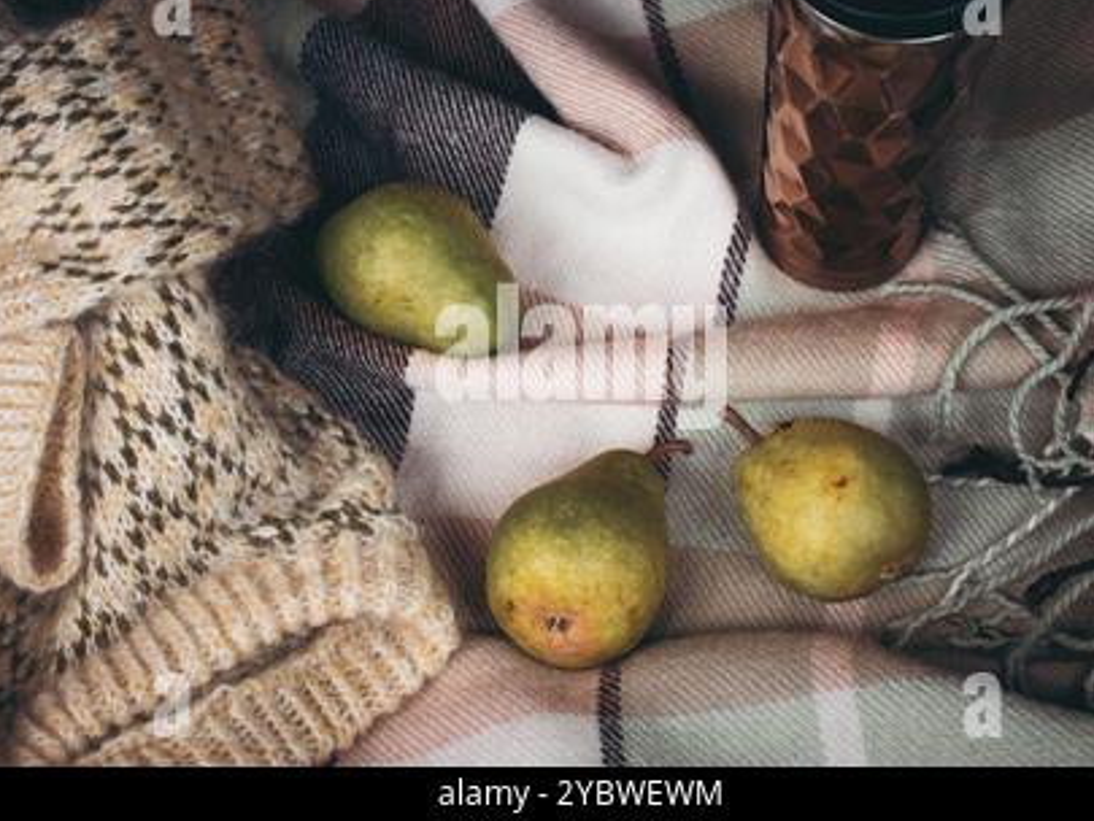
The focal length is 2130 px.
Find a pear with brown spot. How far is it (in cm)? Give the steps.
Position in the image: (582, 560)
Endpoints: (533, 654), (668, 444)
Span in pixels = √((668 - 533)² + (654 - 444)²) = 250 px
Physical span ≈ 8.5 cm
Depth = focal length · physical span / span in pixels = 2130 · 8.5 / 250 = 72.4 cm
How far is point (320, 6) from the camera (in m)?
0.810
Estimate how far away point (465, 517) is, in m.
0.782
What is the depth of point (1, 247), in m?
0.701
